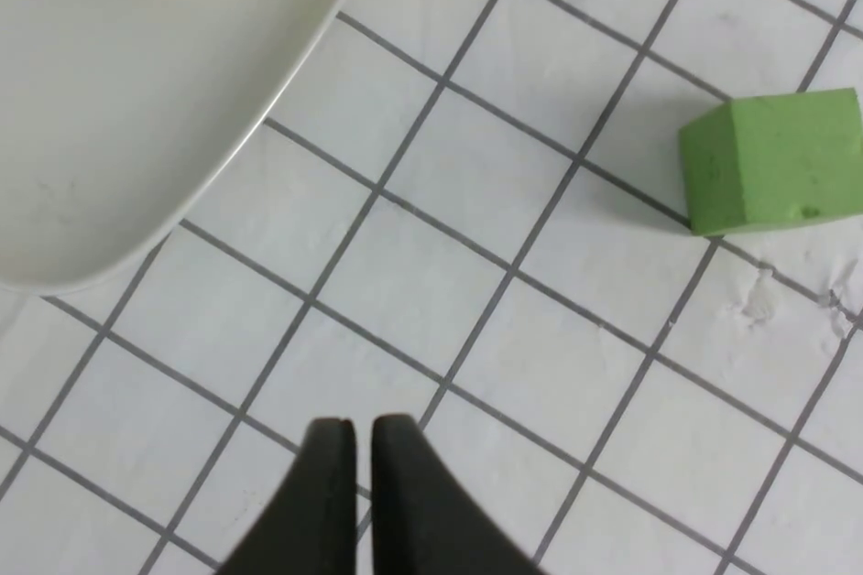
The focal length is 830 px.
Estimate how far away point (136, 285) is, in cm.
25.5
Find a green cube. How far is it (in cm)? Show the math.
Position in the image: (775, 160)
Opposite edges: (765, 96), (784, 229)
Size in pixels = sqrt((784 - 765)^2 + (229 - 96)^2) = 134 px
Actual size: about 3.6 cm
Depth = focal length * actual size / size in pixels = 830 * 3.6 / 134 = 22.3 cm
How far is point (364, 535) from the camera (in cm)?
24.7
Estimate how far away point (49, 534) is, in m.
0.249
